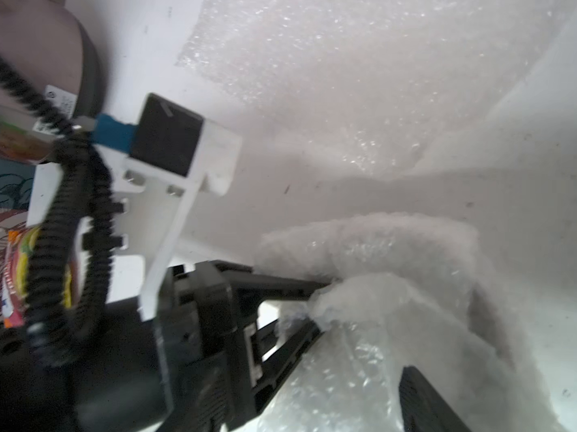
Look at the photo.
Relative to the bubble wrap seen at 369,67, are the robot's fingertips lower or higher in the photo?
In the photo, the robot's fingertips appear lower than the bubble wrap seen at 369,67.

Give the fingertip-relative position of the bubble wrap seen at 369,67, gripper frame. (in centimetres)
It needs 4.2 cm right, 9.6 cm up and 17.2 cm forward.

